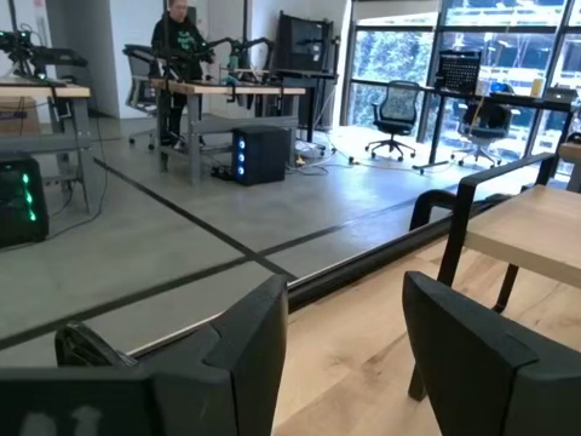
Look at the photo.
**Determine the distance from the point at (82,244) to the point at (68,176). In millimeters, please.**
638

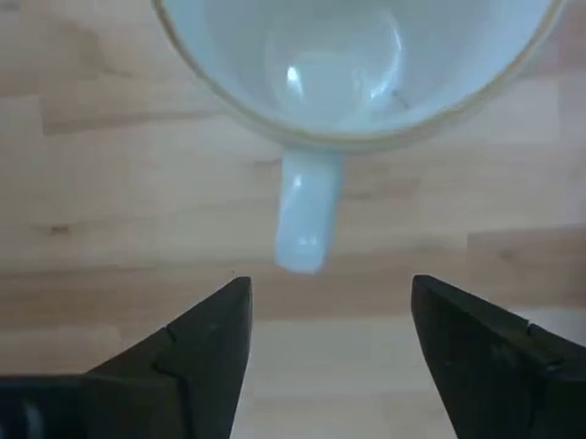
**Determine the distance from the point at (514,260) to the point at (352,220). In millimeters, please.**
87

